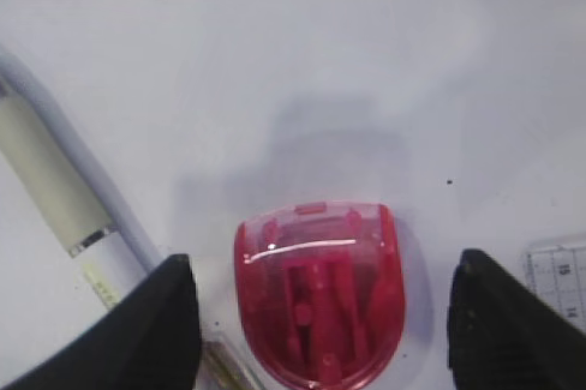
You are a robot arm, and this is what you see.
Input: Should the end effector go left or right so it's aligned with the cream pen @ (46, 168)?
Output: Left.
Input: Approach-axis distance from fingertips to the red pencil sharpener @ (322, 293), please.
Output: 6 millimetres.
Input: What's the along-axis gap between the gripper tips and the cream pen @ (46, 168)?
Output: 25 millimetres.
